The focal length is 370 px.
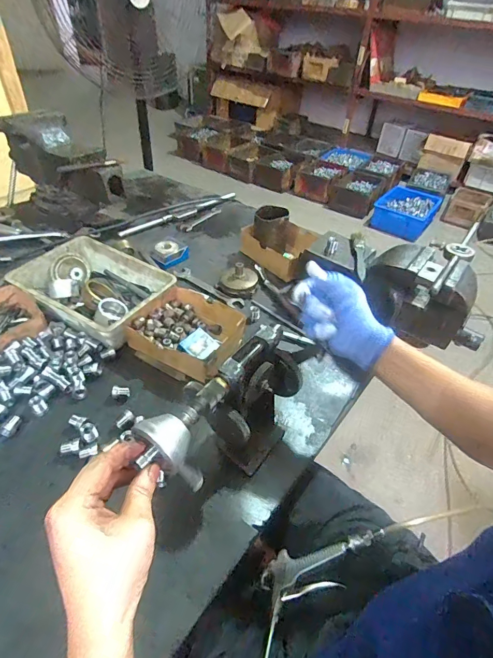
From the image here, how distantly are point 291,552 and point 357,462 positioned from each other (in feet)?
2.22

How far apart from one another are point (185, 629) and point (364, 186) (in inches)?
106.94

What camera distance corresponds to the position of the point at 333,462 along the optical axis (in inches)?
44.34

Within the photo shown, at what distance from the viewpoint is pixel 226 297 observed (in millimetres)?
734

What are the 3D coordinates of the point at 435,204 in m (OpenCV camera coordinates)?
(1.234, -0.814, 2.414)

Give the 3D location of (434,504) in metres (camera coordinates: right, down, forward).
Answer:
(0.531, 0.494, 1.041)

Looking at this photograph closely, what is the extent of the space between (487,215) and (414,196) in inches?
17.94

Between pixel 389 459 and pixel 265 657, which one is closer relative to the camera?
pixel 265 657

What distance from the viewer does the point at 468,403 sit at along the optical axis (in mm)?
425

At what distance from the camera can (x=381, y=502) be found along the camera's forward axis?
1025mm

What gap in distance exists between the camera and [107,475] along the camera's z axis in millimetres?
269

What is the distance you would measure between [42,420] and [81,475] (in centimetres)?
30.2

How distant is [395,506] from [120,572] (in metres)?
0.97

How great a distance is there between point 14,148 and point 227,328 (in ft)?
2.68

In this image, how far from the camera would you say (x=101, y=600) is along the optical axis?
23.1 cm

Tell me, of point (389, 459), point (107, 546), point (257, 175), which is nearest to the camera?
point (107, 546)

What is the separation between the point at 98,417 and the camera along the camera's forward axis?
52.3 cm

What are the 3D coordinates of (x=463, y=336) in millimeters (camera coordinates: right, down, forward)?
(360, 12, 611)

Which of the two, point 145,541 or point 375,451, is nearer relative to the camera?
point 145,541

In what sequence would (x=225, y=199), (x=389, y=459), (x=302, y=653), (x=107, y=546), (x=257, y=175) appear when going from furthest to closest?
(x=257, y=175), (x=389, y=459), (x=225, y=199), (x=302, y=653), (x=107, y=546)

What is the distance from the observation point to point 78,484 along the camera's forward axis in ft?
0.83

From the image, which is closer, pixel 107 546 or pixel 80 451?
pixel 107 546

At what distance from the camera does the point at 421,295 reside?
2.088 feet
